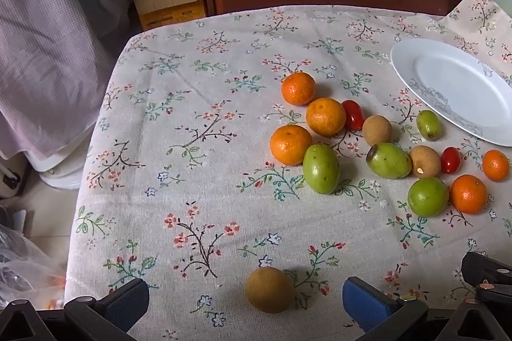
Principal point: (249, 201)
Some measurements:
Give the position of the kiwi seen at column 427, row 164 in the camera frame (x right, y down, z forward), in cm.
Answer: (14.4, -3.5, 20.6)
